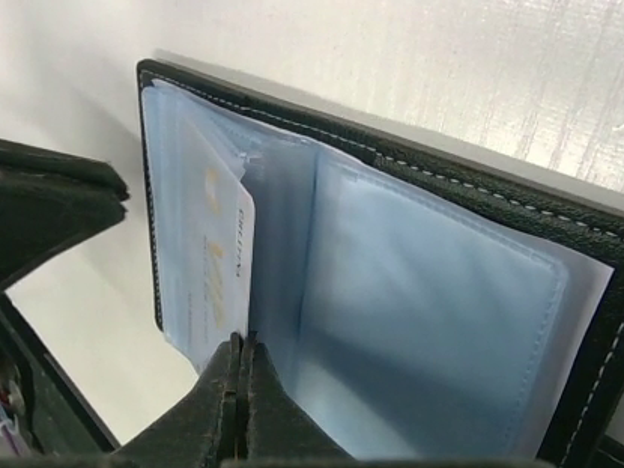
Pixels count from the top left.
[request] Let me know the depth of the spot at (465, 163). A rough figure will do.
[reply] It's 12 centimetres away.
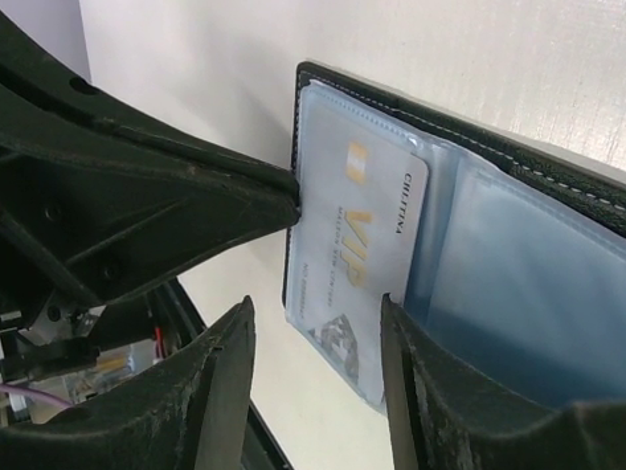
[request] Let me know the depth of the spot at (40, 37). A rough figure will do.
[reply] It's 63 centimetres away.
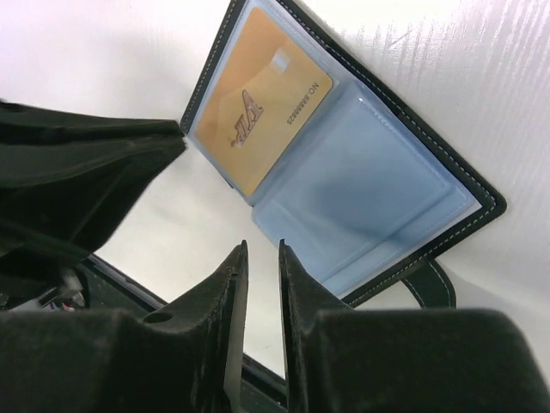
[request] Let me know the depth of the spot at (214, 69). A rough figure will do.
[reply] It's 19 centimetres away.
